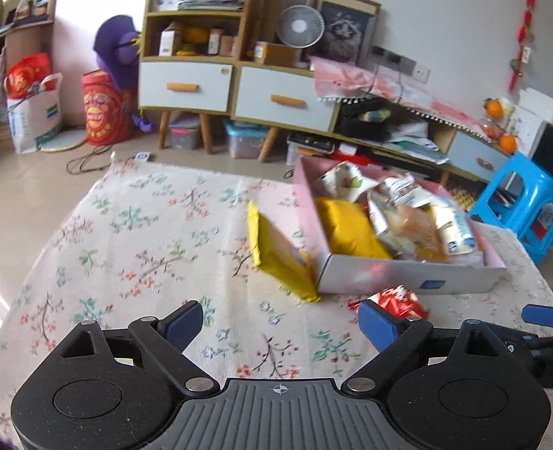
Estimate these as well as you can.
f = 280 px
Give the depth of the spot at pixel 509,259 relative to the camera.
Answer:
About 36.0 cm
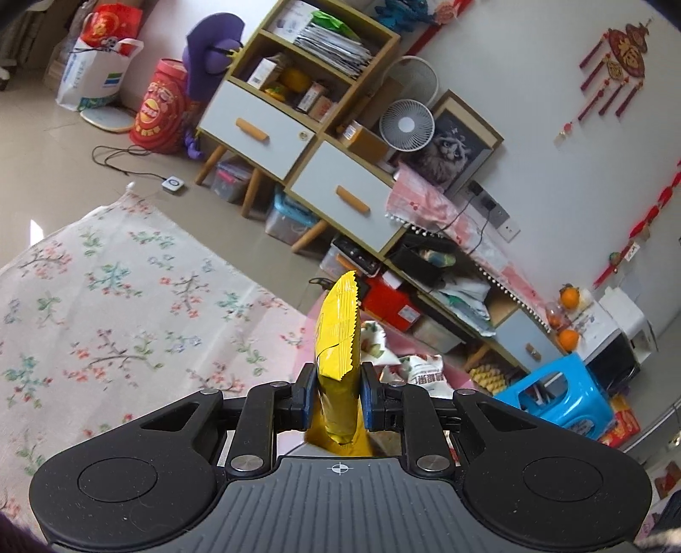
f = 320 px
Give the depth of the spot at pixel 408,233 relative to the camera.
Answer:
About 100.5 cm
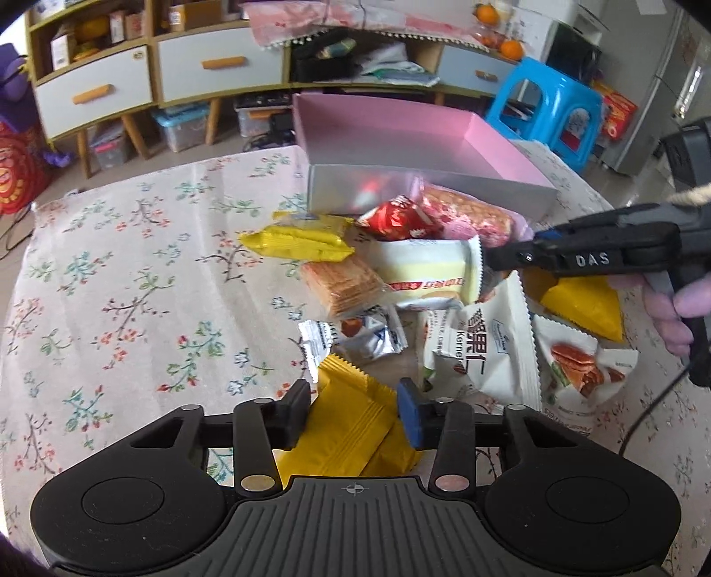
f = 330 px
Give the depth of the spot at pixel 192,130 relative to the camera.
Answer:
About 85.5 cm
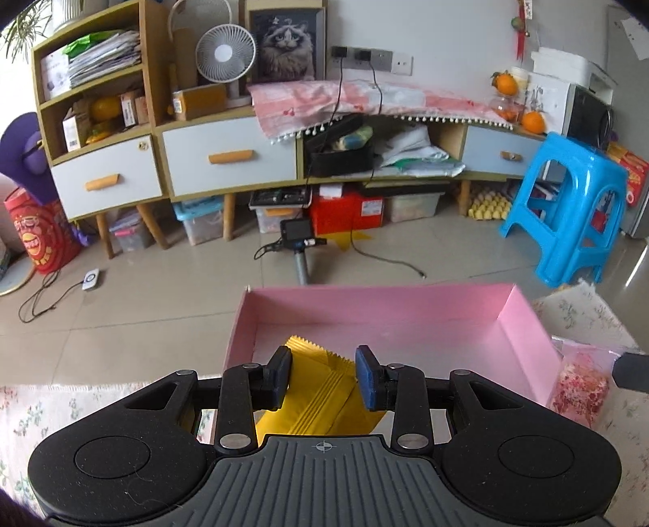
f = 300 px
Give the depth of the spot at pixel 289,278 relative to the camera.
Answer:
About 82.6 cm
